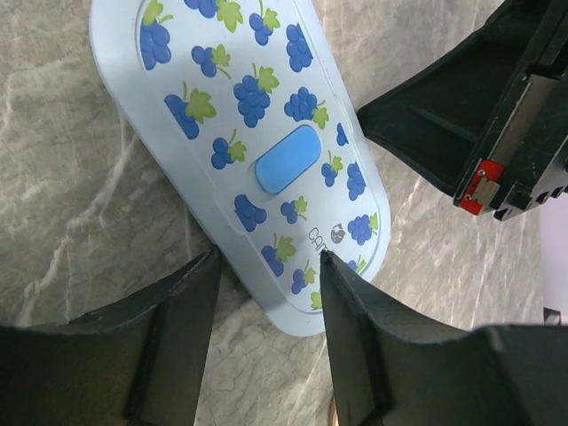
- From this vantage point, how far off is the spot at x=123, y=373? Roughly is fine.
- Approx. 62 mm
- Give the depth of the spot at x=89, y=297 relative to the camera. Roughly is fine.
- Approx. 125 mm
- distance from camera to the spot at x=547, y=53? Roughly is fine.
- Approx. 110 mm
- Judging by depth only, is the spot at x=205, y=33 nearer to the viewer than the spot at x=328, y=165? Reply YES or NO.
- YES
- Is the spot at x=322, y=403 out past 310 mm from the camera? Reply YES or NO.
- NO
